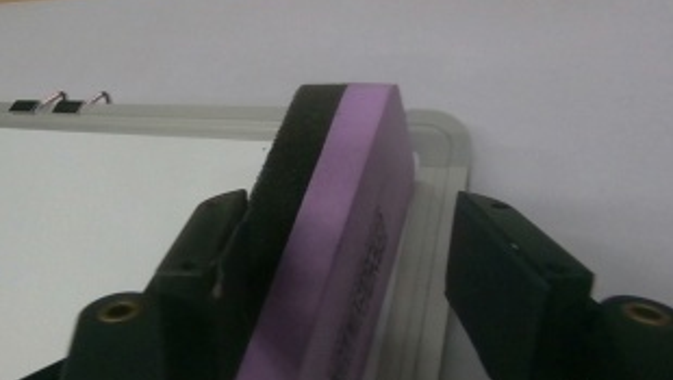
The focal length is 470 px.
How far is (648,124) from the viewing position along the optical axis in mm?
173

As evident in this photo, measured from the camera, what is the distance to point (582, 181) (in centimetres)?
16.7

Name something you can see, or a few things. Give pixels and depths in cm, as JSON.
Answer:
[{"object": "eraser", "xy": [354, 161], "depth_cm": 12.0}]

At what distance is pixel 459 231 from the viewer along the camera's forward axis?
0.09 m

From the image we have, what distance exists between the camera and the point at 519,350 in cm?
7.5

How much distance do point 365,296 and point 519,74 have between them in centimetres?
12.2

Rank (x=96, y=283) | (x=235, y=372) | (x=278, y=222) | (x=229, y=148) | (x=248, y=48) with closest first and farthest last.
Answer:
(x=235, y=372) → (x=278, y=222) → (x=96, y=283) → (x=229, y=148) → (x=248, y=48)

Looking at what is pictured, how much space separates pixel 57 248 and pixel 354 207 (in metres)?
0.15

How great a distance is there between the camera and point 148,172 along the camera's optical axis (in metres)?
0.20

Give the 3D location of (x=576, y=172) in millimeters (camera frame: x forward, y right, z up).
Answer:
(169, 82, 6)

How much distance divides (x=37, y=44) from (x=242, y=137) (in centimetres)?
21.0

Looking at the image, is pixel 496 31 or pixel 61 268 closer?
pixel 61 268

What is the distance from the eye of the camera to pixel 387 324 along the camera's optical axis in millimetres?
143

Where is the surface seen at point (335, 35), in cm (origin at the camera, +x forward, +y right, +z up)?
(23.9, -0.1, 7.7)

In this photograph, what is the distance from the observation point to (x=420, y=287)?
0.15 metres

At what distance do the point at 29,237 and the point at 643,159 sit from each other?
0.24 metres

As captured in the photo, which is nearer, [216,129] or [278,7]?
[216,129]

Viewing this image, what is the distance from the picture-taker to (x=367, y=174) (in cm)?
12.2
